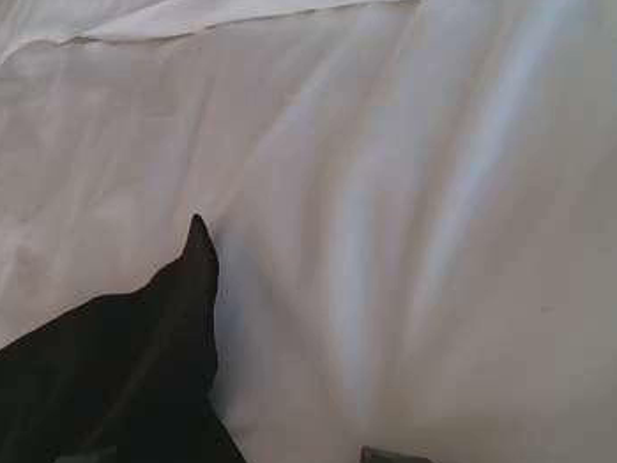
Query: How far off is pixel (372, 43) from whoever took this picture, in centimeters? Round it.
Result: around 32 centimeters
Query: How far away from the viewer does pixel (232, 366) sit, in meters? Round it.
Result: around 0.24 meters
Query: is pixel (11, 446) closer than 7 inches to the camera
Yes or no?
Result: no
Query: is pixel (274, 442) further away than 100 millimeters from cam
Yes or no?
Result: yes
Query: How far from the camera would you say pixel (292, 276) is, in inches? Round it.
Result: around 10 inches
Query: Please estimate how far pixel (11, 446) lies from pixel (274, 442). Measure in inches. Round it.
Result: around 5 inches
